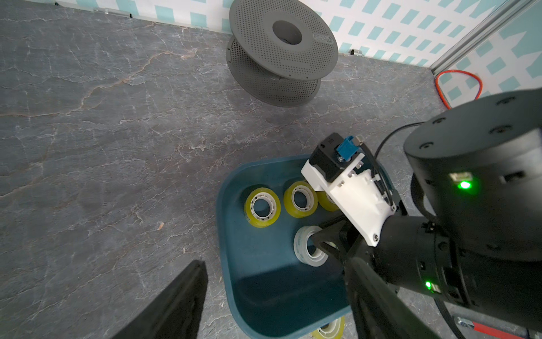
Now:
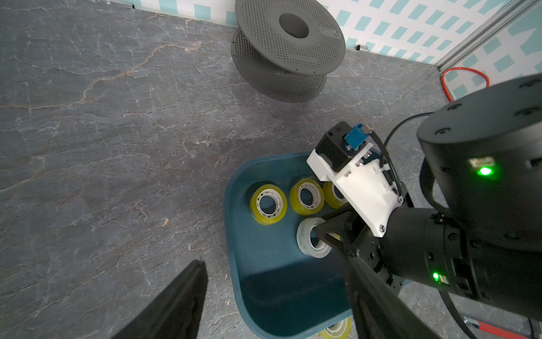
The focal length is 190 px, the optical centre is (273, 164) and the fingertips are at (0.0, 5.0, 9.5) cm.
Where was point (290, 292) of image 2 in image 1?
[283, 294]
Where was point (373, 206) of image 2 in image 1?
[367, 215]
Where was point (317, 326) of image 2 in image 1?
[308, 327]
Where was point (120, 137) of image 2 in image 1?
[117, 143]
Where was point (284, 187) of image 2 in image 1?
[277, 190]
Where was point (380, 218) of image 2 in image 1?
[374, 227]
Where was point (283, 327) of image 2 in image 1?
[275, 328]
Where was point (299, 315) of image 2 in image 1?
[292, 316]
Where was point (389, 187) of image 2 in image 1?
[381, 197]
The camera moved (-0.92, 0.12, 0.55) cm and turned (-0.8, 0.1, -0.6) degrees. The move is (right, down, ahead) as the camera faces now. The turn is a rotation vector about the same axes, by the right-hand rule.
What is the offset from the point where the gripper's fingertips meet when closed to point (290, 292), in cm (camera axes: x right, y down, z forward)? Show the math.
Same point in image 1: (283, 294)
Lens distortion: small
With the camera's turn undone = (283, 294) rotated by (0.8, -0.1, 0.6) degrees = (281, 290)
Shift in x = 281 - 290 = -9 px, too small to triangulate
Depth by eye ~ 23.2 cm
Right of the camera ~ 2.1 cm
Down from the camera ~ 14.7 cm
Offset = (right, down, depth) - fingertips = (2.1, 14.7, 23.2) - (0.0, 5.0, 9.5) = (2.1, 9.7, 13.7) cm
Between the fingers? no
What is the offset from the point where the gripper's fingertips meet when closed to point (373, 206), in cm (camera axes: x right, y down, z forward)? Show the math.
Same point in image 1: (367, 215)
Lens distortion: small
With the camera's turn undone = (367, 215) rotated by (0.8, -0.1, 0.6) degrees = (366, 213)
Shift in x = 366 - 373 = -7 px, too small to triangulate
Depth by eye ~ 16.6 cm
Right of the camera ~ 8.8 cm
Down from the camera ~ 3.5 cm
Offset = (right, down, depth) - fingertips = (8.8, 3.5, 16.6) - (0.0, 5.0, 9.5) = (8.8, -1.5, 7.1) cm
Between the fingers? no
